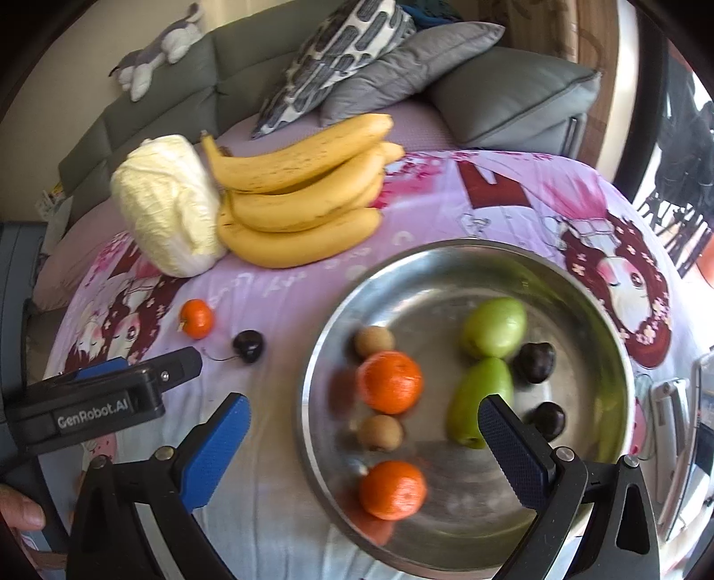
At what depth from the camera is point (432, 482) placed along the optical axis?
150 mm

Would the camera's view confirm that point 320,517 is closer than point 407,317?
Yes

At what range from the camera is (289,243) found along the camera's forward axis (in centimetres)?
25.1

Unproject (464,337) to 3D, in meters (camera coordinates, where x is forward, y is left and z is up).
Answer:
(0.174, -0.069, -0.015)

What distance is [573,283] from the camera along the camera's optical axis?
0.541 ft

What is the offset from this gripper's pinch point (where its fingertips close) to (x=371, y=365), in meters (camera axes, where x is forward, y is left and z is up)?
(0.038, -0.005, 0.005)

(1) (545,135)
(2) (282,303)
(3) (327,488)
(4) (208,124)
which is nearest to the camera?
(3) (327,488)

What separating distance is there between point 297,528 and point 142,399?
13.4 cm

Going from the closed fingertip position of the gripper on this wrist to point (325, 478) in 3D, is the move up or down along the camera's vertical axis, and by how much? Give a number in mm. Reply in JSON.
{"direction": "down", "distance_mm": 59}

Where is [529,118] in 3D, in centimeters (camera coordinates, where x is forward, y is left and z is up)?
(28.8, -26.2, 30.8)

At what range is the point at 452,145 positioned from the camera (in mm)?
371

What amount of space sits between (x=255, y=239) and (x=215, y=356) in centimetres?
11.8

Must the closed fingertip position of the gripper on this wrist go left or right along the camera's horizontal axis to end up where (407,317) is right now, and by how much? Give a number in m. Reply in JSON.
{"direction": "right", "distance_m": 0.034}

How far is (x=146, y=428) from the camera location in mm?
195

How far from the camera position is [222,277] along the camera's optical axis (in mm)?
271

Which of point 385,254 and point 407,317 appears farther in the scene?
point 385,254

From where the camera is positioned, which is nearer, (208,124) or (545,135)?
(545,135)

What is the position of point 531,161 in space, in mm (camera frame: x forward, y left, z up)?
(307, -255, 231)

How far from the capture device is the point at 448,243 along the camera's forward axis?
203 millimetres

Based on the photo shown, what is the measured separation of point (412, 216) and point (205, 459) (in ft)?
0.906

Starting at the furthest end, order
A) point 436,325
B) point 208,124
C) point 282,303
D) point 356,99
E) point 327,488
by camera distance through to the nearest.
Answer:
point 208,124
point 356,99
point 282,303
point 436,325
point 327,488

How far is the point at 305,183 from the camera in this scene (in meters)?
0.239

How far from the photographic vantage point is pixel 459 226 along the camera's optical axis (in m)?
0.255

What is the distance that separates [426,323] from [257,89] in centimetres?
99.7

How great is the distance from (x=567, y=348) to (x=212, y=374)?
299 mm

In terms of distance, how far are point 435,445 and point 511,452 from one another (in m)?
0.096

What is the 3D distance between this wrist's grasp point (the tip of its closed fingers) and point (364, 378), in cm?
3.7
